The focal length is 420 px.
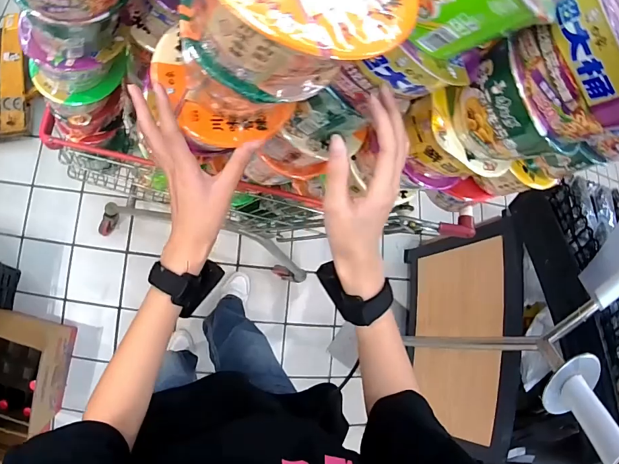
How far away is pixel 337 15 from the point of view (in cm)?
20.7

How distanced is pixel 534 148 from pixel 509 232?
3.222 feet

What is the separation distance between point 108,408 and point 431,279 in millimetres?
1466

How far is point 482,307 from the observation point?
130.0 centimetres

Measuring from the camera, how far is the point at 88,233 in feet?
4.348

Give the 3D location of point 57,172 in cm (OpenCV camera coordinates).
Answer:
(-96.1, -22.7, 137.4)

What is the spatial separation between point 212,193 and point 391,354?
24.7 centimetres

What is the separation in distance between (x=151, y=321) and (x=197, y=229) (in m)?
0.106

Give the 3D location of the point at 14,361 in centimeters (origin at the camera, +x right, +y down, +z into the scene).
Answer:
(-98.5, 47.7, 111.6)

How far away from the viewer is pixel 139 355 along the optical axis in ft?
1.246

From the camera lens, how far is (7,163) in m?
1.288

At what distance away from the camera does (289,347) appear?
5.102 ft

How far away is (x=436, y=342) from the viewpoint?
143.5cm

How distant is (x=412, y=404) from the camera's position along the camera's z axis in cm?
38.0

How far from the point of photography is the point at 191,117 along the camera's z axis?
1.208ft

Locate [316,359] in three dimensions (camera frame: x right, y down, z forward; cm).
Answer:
(4.1, 48.9, 156.2)
